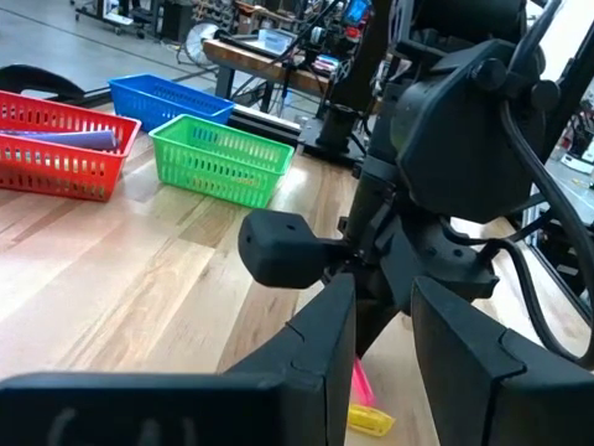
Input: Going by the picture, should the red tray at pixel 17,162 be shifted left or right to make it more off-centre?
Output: left
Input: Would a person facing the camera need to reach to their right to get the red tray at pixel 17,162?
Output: yes
